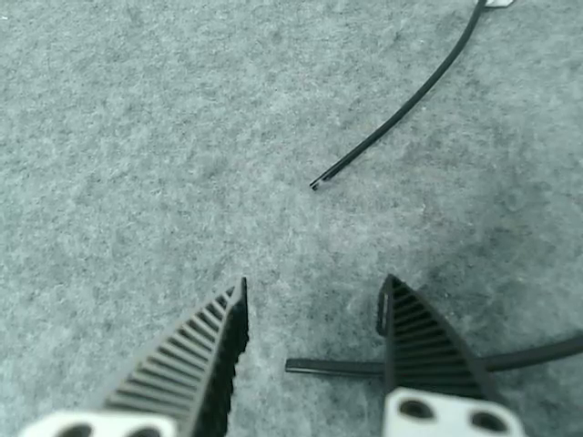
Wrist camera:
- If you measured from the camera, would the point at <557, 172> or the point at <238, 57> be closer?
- the point at <557, 172>
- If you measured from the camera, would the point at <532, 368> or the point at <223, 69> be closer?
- the point at <532, 368>
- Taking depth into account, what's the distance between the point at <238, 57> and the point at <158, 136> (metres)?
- 0.065 meters
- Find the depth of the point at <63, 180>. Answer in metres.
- 0.229 meters
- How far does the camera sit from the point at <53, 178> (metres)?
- 0.231 meters
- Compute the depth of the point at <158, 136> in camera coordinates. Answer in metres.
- 0.227 meters
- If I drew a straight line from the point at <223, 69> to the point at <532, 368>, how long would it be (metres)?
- 0.206 meters
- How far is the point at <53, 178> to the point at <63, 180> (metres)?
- 0.007 meters
